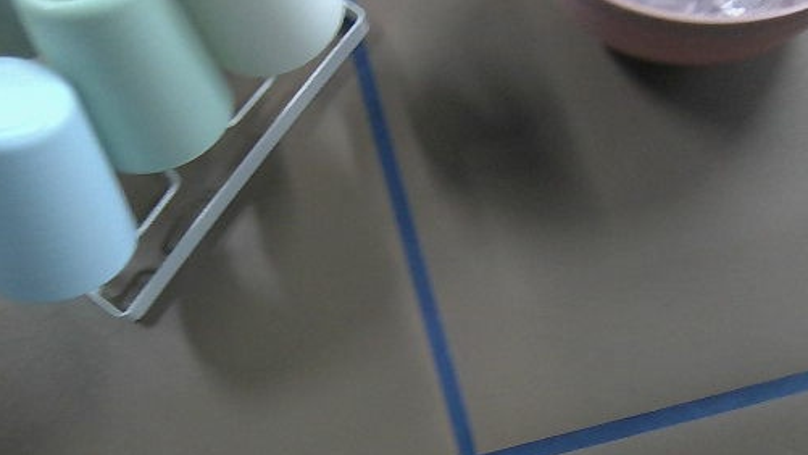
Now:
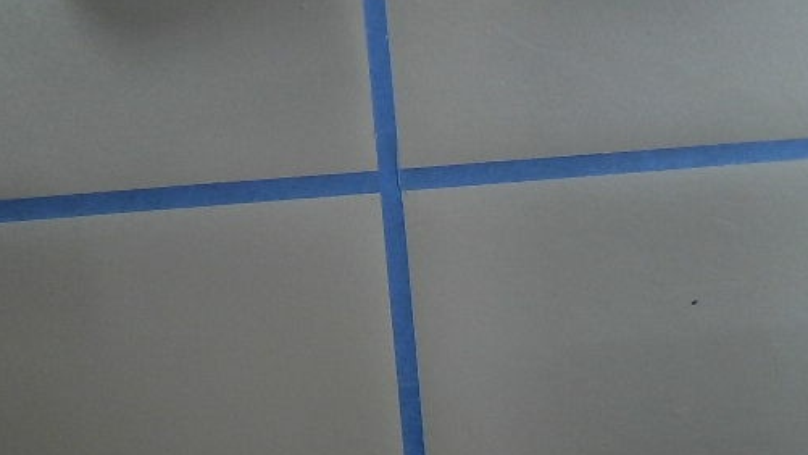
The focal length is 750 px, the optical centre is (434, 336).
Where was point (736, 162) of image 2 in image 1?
[774, 396]
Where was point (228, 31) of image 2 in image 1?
[326, 372]
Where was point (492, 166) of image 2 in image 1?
[556, 440]
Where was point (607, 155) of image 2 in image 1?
[655, 412]
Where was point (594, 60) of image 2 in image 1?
[625, 336]
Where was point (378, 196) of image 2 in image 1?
out of view
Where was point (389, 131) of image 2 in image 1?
[464, 426]
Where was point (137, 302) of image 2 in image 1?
out of view
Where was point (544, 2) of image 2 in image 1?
[572, 299]
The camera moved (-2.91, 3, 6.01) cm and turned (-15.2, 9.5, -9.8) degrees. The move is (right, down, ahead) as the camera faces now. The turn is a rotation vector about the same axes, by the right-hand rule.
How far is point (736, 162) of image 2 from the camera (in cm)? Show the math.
Same point in image 1: (774, 396)
Lens distortion: small
With the camera's turn undone = (774, 396) rotated by (15.2, -9.5, 9.8) degrees = (637, 242)
Disparity in x = 637 - 736 = -99 px
Pixels from centre = 637 - 434 = 203 px
Depth = (focal length * move right - pixels from centre * move ahead) / disparity = (750 * (-2.91) - 203 * 6.01) / (-99) = (-2182.5 - 1220.03) / (-99) = -3402.53 / (-99) = 34.4 cm
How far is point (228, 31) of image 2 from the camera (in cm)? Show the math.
Same point in image 1: (326, 372)
Lens distortion: small
With the camera's turn undone = (326, 372) rotated by (15.2, -9.5, 9.8) degrees = (203, 137)
Disparity in y = 137 - 31 = 106 px
Pixels from centre = 137 - 336 = -199 px
Depth = (focal length * move down - pixels from centre * move ahead) / disparity = (750 * 3 - (-199) * 6.01) / 106 = (2250 - (-1195.99)) / 106 = 3445.99 / 106 = 32.5 cm
